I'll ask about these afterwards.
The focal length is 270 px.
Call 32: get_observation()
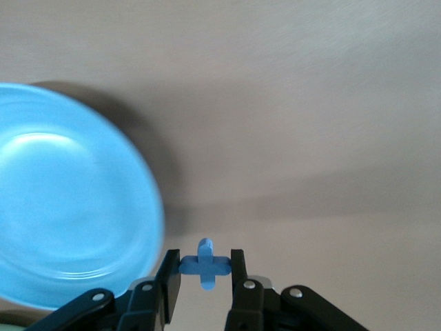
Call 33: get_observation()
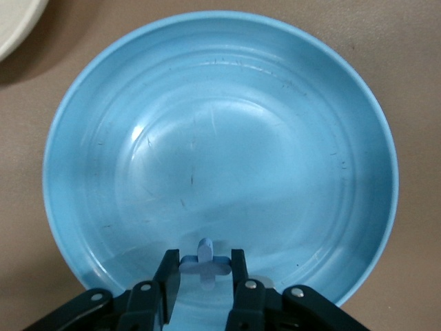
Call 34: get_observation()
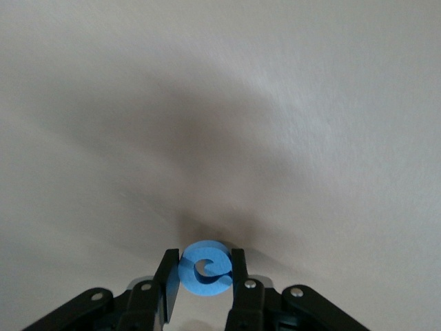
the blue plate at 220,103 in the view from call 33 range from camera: 6.2 inches.
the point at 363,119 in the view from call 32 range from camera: 7.8 inches.
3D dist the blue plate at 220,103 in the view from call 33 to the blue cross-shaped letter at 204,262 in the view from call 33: 3.6 inches.
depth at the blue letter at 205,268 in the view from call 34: 5.9 inches.
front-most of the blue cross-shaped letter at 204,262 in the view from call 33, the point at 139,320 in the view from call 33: The point at 139,320 in the view from call 33.
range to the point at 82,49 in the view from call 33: 6.2 inches.
